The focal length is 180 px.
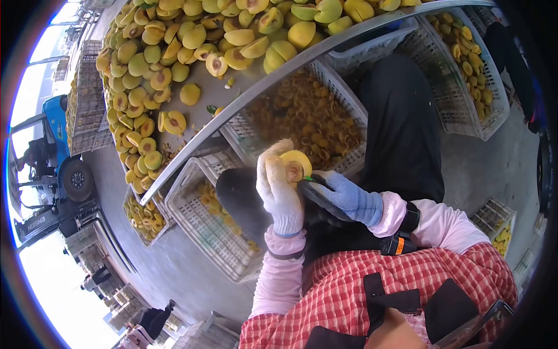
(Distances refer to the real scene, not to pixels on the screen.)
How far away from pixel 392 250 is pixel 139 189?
0.694 m

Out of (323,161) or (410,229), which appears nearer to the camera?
(410,229)

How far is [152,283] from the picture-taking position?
1636 millimetres

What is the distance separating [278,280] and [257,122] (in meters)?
0.599

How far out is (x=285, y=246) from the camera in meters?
0.275

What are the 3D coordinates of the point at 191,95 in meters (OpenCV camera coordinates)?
(-0.213, -0.187, 0.366)

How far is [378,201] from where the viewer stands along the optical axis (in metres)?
0.241

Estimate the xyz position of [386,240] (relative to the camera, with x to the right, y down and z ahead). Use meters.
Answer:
(0.171, 0.109, 0.236)

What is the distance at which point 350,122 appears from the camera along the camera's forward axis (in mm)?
616

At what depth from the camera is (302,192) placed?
0.826ft

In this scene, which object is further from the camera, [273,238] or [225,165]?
[225,165]

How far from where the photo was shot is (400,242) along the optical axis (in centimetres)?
22.1

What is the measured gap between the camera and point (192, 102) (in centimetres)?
38.1

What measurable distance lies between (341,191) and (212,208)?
784 mm

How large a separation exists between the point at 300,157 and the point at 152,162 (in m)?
0.419

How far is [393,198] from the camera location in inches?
9.71

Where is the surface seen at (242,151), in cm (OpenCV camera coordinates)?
(-11.1, -6.4, 53.2)

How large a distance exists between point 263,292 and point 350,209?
22.9cm

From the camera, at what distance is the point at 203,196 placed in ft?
2.795

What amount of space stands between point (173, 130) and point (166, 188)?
54.8 centimetres
